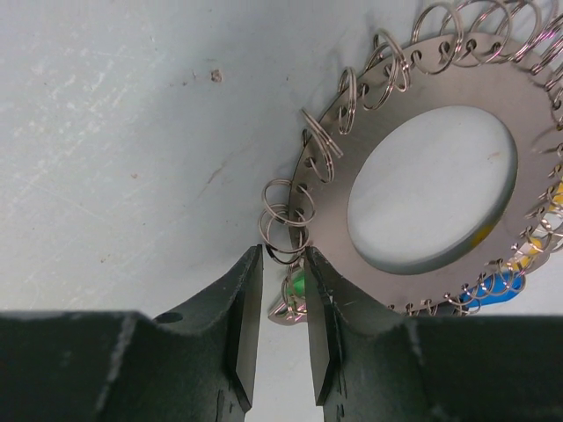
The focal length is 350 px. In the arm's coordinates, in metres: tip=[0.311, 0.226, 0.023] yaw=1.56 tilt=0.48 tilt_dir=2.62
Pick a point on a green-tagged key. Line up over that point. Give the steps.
Green-tagged key: at (296, 286)
Spot straight below the gripper: (276, 238)
Gap right in the image ≈ 0.008 m
Gap up in the image ≈ -0.027 m
Image right, in the arm's axes = (cos(yaw), sin(yaw)) = (cos(1.56), sin(1.56)) = (0.011, 1.000)
Image up, in the arm's axes = (-sin(yaw), cos(yaw)) = (-1.000, 0.011)
Move = gap right × image right + gap up × image up = 0.008 × (0.011, 1.000) + (-0.027) × (-1.000, 0.011) = (0.027, 0.008) m
Target = tip + move = (0.311, 0.226) + (0.027, 0.008) = (0.338, 0.234) m
Length of the move = √(0.027² + 0.008²) = 0.028 m
Lined up already (within 0.02 m)? 0.028 ≥ 0.02, so no
